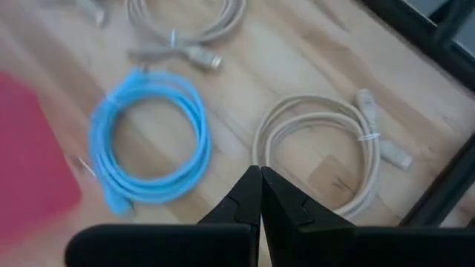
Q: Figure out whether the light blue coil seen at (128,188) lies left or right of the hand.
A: left
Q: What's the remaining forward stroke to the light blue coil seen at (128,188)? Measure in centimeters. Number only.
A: 12.0
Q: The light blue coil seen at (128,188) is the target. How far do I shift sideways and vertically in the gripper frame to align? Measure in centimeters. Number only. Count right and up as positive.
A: -12.6, -8.6
